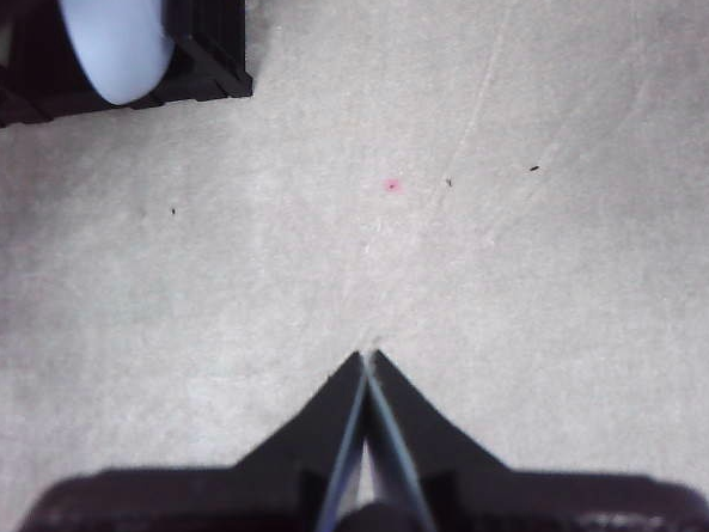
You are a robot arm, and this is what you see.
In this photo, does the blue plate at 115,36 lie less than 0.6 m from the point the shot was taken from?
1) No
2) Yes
2) Yes
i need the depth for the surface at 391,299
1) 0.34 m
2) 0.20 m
1) 0.34 m
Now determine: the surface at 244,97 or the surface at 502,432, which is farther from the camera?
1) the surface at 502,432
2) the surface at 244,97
2) the surface at 244,97
